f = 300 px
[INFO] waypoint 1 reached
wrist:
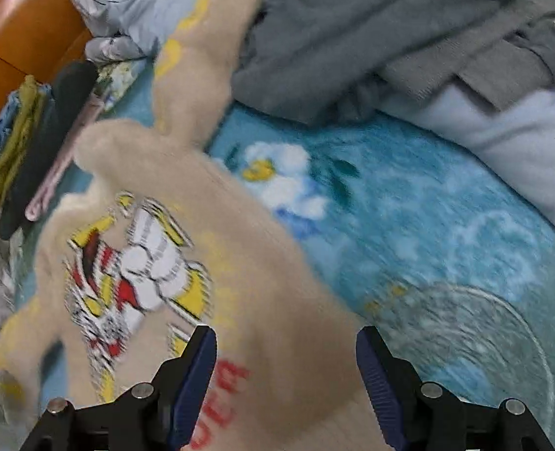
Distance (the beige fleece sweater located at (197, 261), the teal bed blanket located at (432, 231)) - 154 mm
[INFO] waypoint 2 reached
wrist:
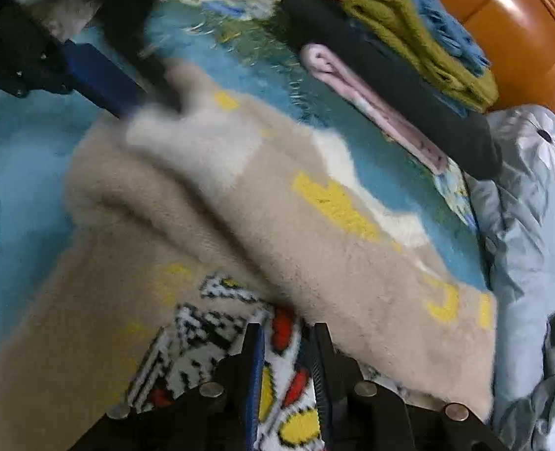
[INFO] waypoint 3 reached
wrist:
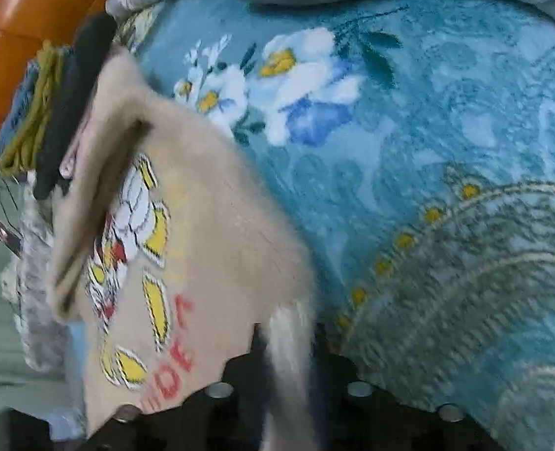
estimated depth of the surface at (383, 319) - 104 mm
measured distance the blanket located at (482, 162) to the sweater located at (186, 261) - 156 mm
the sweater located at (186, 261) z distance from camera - 170 mm
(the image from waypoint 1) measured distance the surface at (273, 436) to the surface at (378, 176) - 168 mm
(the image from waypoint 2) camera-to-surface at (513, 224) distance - 392 mm
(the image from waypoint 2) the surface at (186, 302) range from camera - 137 mm
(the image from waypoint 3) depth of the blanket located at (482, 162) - 89 mm
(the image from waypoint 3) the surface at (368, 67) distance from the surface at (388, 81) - 16 mm
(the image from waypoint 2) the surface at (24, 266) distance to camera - 114 mm
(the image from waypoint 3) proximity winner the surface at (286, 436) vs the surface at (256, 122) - the surface at (286, 436)
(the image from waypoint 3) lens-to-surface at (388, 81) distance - 122 mm
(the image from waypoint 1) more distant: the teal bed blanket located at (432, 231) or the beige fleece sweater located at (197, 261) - the beige fleece sweater
